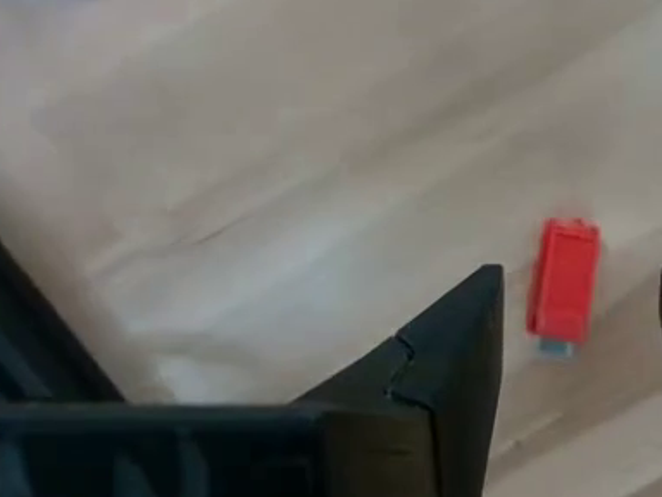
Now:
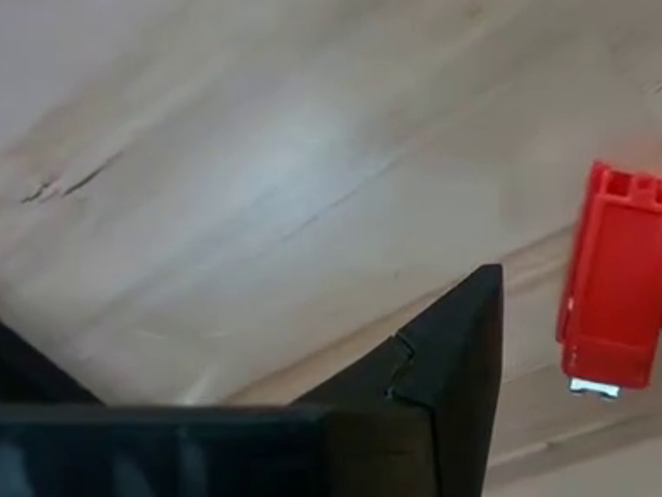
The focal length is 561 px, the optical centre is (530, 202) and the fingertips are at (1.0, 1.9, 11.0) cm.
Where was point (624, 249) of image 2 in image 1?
[570, 259]
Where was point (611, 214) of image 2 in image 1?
[560, 240]
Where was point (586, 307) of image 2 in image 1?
[551, 295]
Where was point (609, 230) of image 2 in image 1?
[559, 250]
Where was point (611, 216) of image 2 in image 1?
[560, 241]
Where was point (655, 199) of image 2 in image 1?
[587, 232]
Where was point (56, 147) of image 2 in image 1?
[199, 213]
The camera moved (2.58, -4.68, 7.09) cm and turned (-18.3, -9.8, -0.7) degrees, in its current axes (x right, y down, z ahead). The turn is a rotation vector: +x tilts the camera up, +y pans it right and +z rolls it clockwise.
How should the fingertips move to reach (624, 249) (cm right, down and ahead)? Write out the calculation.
Match in image 1: (570, 259)
Lens distortion: small
Corrected for the turn = (570, 259) rotated by (18.3, 9.8, 0.7) degrees = (672, 77)
Parallax in y = 77 - 249 = -172 px
Pixels from centre = 77 - 202 = -125 px
Depth = (focal length * move down - pixels from centre * move ahead) / parallax = (561 * (-4.68) - (-125) * 7.09) / (-172) = (-2625.48 - (-886.25)) / (-172) = -1739.23 / (-172) = 10.1 cm
Right of the camera = (x - centre x) * depth / focal length = (624 - 530) * 10.1 / 561 = 1.7 cm
Down from the camera = (y - centre y) * depth / focal length = (249 - 202) * 10.1 / 561 = 0.8 cm
Offset = (right, down, depth) - fingertips = (1.7, 0.8, 10.1) - (1.0, 1.9, 11.0) = (0.7, -1.1, -0.9) cm
Between the fingers? maybe
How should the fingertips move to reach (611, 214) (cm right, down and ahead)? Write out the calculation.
Match in image 1: (560, 240)
Lens distortion: small
Corrected for the turn = (560, 240) rotated by (18.3, 9.8, 0.7) degrees = (662, 57)
Parallax in y = 57 - 214 = -157 px
Pixels from centre = 57 - 202 = -145 px
Depth = (focal length * move down - pixels from centre * move ahead) / parallax = (561 * (-4.68) - (-145) * 7.09) / (-157) = (-2625.48 - (-1028.05)) / (-157) = -1597.43 / (-157) = 10.2 cm
Right of the camera = (x - centre x) * depth / focal length = (611 - 530) * 10.2 / 561 = 1.5 cm
Down from the camera = (y - centre y) * depth / focal length = (214 - 202) * 10.2 / 561 = 0.2 cm
Offset = (right, down, depth) - fingertips = (1.5, 0.2, 10.2) - (1.0, 1.9, 11.0) = (0.5, -1.7, -0.8) cm
Between the fingers? no
